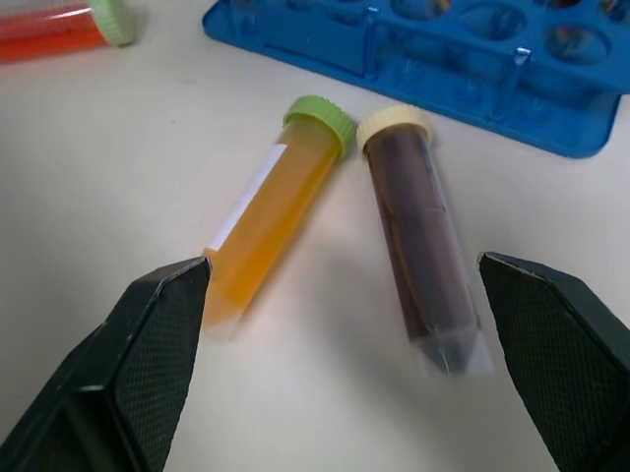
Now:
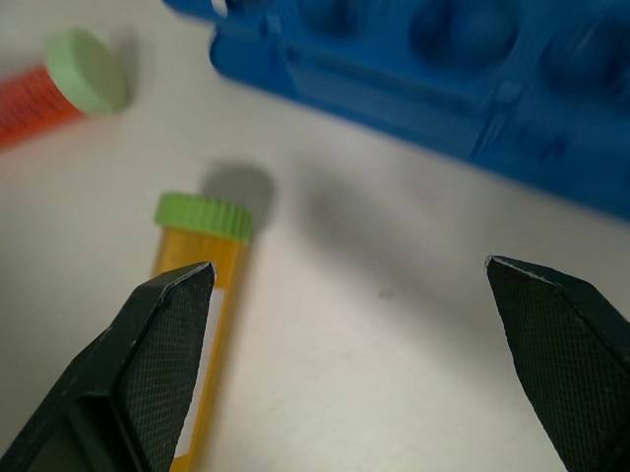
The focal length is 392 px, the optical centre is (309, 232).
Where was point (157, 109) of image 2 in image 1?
[155, 51]
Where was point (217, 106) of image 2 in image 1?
[199, 53]
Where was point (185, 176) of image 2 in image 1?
[166, 90]
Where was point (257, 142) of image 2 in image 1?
[224, 75]
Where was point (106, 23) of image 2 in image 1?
[128, 0]
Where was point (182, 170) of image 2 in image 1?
[165, 86]
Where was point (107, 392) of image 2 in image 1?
on the gripper
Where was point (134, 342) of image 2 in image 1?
on the gripper
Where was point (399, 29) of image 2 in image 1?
out of view
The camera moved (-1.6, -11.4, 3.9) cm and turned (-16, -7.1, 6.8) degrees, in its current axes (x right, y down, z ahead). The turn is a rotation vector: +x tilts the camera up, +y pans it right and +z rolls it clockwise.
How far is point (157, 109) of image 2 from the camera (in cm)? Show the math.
Same point in image 1: (155, 51)
Lens distortion: small
Without the rotation = (155, 51) rotated by (16, 7.1, -6.8) degrees = (157, -71)
Parallax in y = -71 - 109 = -180 px
Pixels from centre = -71 - 232 = -303 px
Depth = (focal length * move down - pixels from centre * move ahead) / parallax = (392 * (-11.4) - (-303) * 3.9) / (-180) = (-4468.8 - (-1181.7)) / (-180) = -3287.1 / (-180) = 18.3 cm
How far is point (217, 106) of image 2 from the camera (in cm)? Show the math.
Same point in image 1: (199, 53)
Lens distortion: small
Without the rotation = (199, 53) rotated by (16, 7.1, -6.8) degrees = (204, -78)
Parallax in y = -78 - 106 = -184 px
Pixels from centre = -78 - 232 = -310 px
Depth = (focal length * move down - pixels from centre * move ahead) / parallax = (392 * (-11.4) - (-310) * 3.9) / (-184) = (-4468.8 - (-1209)) / (-184) = -3259.8 / (-184) = 17.7 cm
